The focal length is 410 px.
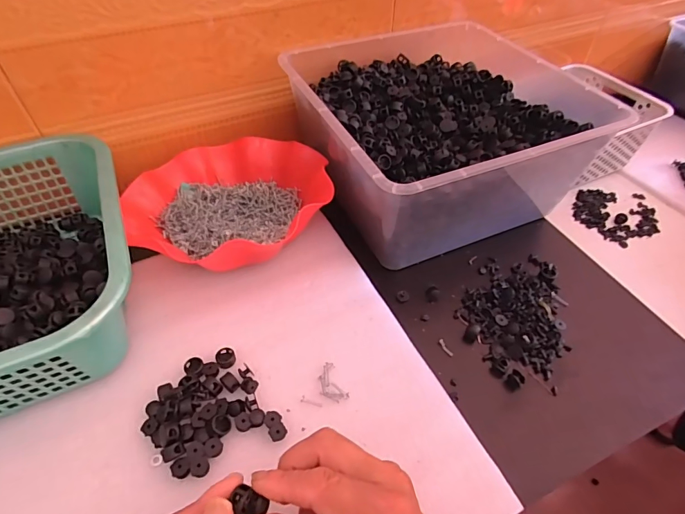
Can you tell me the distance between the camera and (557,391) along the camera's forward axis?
370 millimetres

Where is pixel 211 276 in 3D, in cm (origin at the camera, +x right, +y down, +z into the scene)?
(-13.8, 2.0, 43.2)

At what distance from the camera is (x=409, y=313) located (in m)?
0.42

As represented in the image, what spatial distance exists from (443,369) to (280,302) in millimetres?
170

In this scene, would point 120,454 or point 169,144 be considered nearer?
point 120,454

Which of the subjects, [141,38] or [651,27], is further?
[651,27]

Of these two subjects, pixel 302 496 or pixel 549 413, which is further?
pixel 549 413

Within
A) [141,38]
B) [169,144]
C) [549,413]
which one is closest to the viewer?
[549,413]

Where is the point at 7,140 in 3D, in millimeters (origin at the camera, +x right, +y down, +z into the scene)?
(-370, -128, 452)

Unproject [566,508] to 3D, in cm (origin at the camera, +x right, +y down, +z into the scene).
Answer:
(52.1, 58.4, 95.9)

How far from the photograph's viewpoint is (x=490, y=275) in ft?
1.51

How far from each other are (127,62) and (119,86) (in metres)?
0.03

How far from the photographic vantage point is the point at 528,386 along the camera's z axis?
1.227 ft

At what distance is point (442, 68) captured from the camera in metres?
0.57

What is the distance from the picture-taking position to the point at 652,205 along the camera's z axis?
71.4 cm

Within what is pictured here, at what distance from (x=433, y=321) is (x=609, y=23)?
2.555ft

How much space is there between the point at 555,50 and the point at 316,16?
54.9 centimetres

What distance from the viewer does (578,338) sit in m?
0.40

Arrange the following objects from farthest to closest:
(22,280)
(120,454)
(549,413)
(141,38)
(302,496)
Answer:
(141,38)
(22,280)
(549,413)
(120,454)
(302,496)

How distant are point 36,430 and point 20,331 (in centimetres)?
8.6

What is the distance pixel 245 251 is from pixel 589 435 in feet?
1.09

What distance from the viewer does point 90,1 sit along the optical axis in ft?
1.32

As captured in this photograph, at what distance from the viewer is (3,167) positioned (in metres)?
0.45
